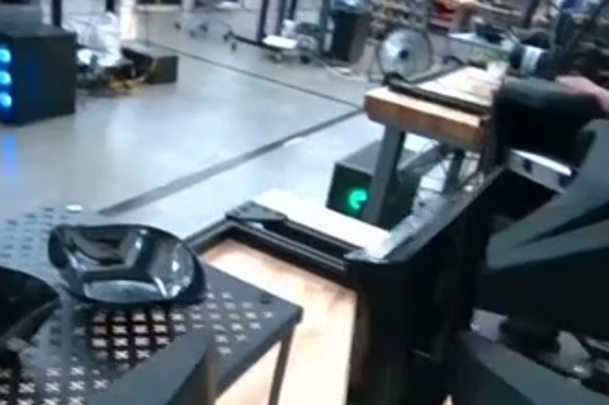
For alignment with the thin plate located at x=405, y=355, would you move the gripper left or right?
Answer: Right.
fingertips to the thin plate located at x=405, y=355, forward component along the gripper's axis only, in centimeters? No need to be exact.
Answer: 1 cm.
